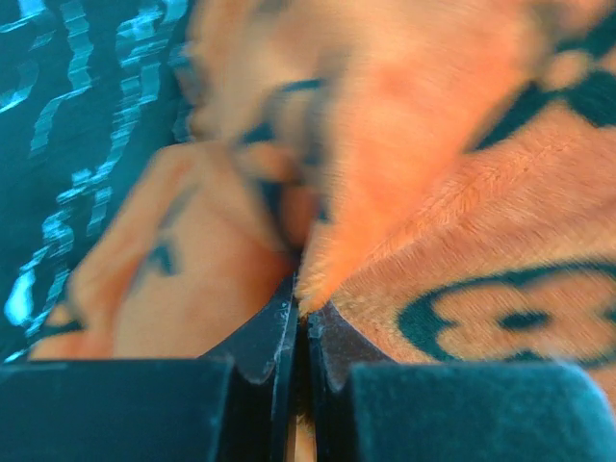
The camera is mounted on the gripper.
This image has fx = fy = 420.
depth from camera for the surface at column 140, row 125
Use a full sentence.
Seen from the camera, the surface at column 140, row 125 lies at a depth of 9.1in.
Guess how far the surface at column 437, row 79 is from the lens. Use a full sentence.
The z-distance from the camera to the surface at column 437, row 79 is 6.6in.
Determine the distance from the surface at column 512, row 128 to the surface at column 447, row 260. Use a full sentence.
The straight-line distance between the surface at column 512, row 128 and the surface at column 447, row 260 is 2.6in.
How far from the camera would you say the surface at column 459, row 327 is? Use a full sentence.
The camera sees the surface at column 459, row 327 at a depth of 7.1in.
